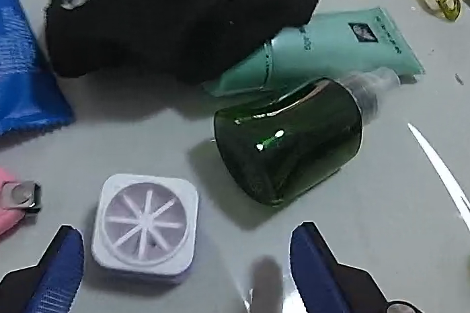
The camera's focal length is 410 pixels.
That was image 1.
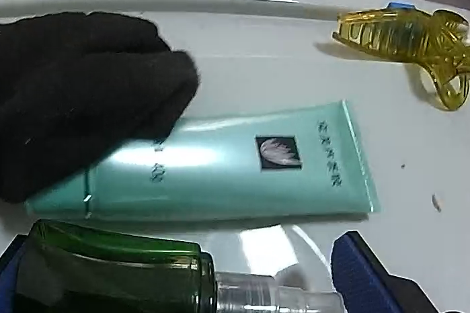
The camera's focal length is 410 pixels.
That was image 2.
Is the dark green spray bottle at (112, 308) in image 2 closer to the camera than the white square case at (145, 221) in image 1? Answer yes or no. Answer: yes
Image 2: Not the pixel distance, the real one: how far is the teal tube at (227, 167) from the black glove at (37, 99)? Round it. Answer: 2 inches
